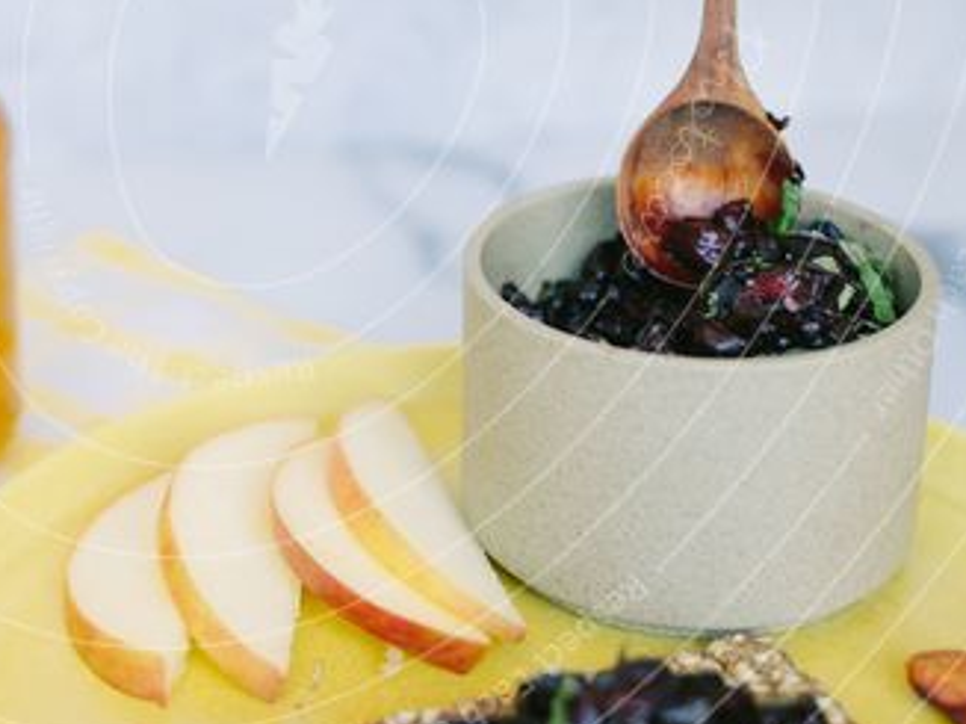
**So how far away from us is the speckled stoneware bowl at pixel (x=686, y=441) in this picture?**
About 67.9 cm.

**Could a parallel gripper set to 18 cm close around the speckled stoneware bowl at pixel (x=686, y=441)? (Y/N)**
Y

**In this image, is the spoon bowl at pixel (x=698, y=181) narrower than 1.4 cm? (Y/N)**
N

**Check whether the width of the apple slice at pixel (x=234, y=554) is under 5 cm. (Y/N)**
Y

**I want to know how far the spoon bowl at pixel (x=698, y=181) is from the camera.**
About 73.5 cm.

